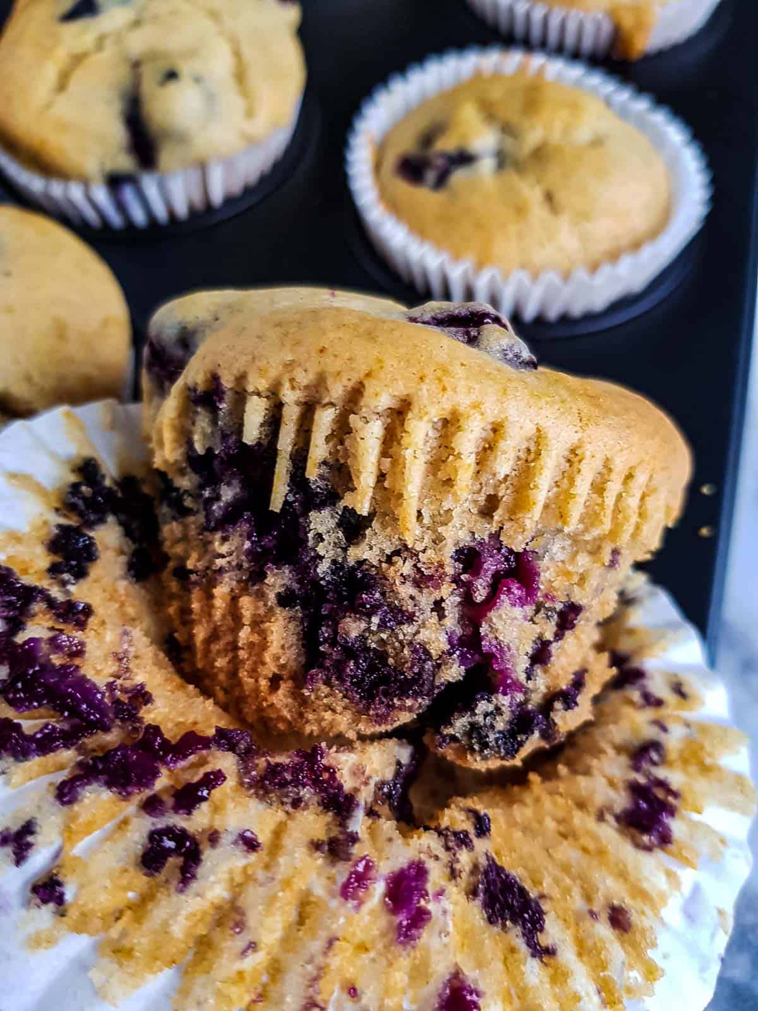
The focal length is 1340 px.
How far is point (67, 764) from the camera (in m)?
0.16
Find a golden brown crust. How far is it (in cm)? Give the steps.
Location: (427, 390)
Opposite edges: (151, 326), (681, 491)
Span in pixels = sqrt((681 - 151)^2 + (491 - 326)^2) = 555 px
Actual span ≈ 6.6 cm
Depth = focal length * actual span / span in pixels = 1340 * 6.6 / 555 = 15.9 cm
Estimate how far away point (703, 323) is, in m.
0.27
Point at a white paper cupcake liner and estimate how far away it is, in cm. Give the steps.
Location: (525, 283)
Opposite edges: (346, 162), (703, 220)
Span in pixels = sqrt((703 - 346)^2 + (220 - 162)^2) = 362 px
Actual span ≈ 7.3 cm
Depth = focal length * actual span / span in pixels = 1340 * 7.3 / 362 = 27.0 cm
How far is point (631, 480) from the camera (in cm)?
16.5
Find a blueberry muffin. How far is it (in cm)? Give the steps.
Location: (397, 515)
Opposite edges: (150, 414), (611, 605)
Span in pixels = sqrt((611 - 150)^2 + (605 - 414)^2) = 499 px
Actual span ≈ 6.2 cm
Depth = focal length * actual span / span in pixels = 1340 * 6.2 / 499 = 16.6 cm
